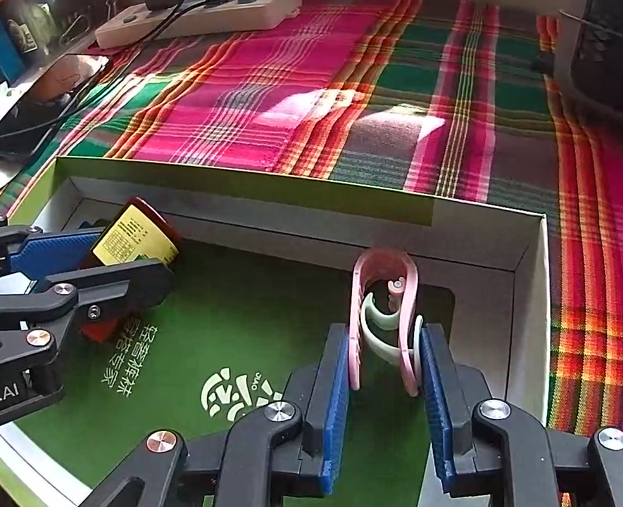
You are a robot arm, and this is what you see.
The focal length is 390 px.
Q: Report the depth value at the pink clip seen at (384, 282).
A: The pink clip seen at (384, 282) has a depth from the camera of 13.1 cm.
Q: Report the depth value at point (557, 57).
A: Point (557, 57) has a depth from the camera of 18.2 cm.
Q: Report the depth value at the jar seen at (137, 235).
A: The jar seen at (137, 235) has a depth from the camera of 13.9 cm.
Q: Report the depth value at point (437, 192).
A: Point (437, 192) has a depth from the camera of 16.9 cm.
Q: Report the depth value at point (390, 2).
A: Point (390, 2) has a depth from the camera of 31.4 cm.
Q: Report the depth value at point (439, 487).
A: Point (439, 487) has a depth from the camera of 10.0 cm.
